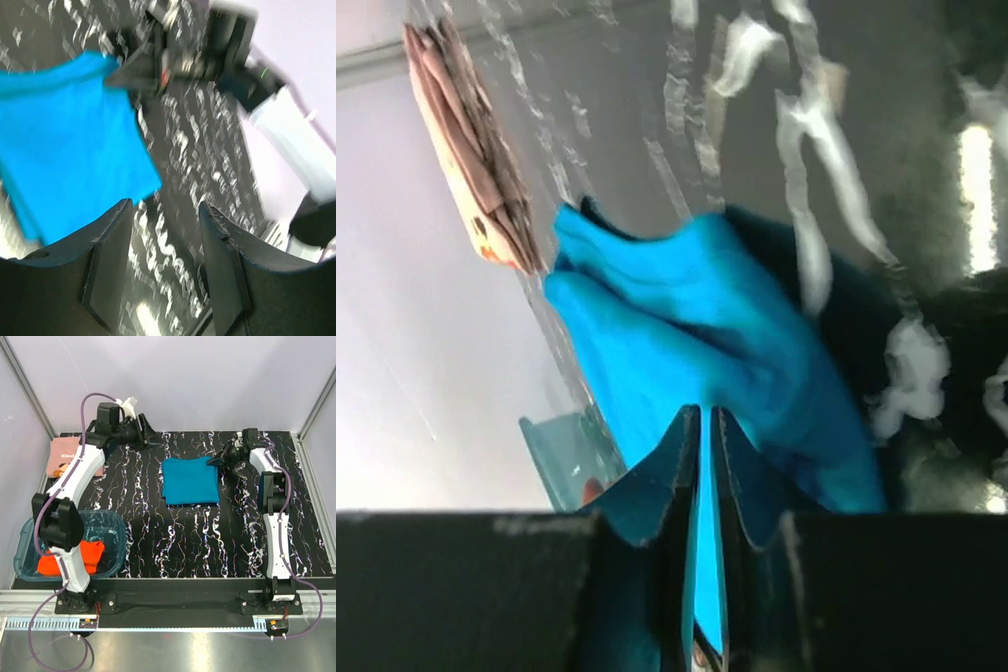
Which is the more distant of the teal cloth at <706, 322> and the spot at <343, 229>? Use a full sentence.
Checking the teal cloth at <706, 322> against the spot at <343, 229>, the farther from the camera turns out to be the spot at <343, 229>.
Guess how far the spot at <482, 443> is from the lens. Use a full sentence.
Relative to the camera, the spot at <482, 443> sits at a depth of 90.0 centimeters.
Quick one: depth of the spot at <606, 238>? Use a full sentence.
Judging by eye, the spot at <606, 238> is 22.3 centimeters from the camera.
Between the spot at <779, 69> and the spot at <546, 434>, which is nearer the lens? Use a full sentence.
Comparing how far the spot at <546, 434> and the spot at <779, 69> are from the camera, the nearer is the spot at <779, 69>.
